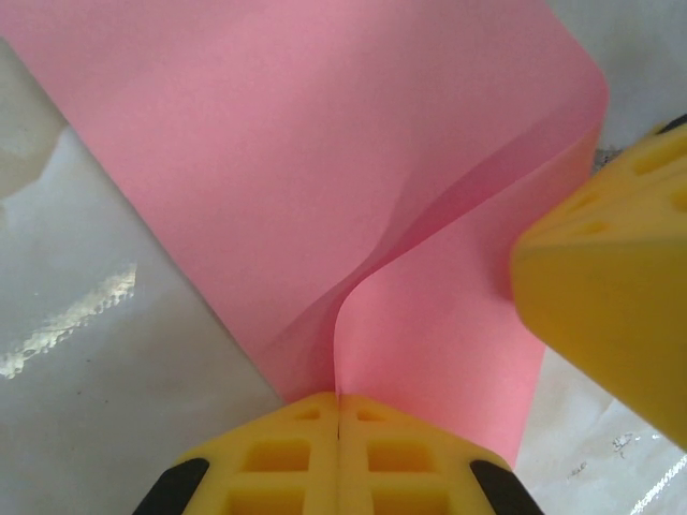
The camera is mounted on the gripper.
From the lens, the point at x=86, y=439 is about 81mm away.
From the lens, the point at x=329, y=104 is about 84mm away.
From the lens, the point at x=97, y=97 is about 74mm away.
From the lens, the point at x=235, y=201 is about 82mm away.
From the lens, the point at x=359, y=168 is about 88mm away.
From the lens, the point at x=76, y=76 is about 72mm away.
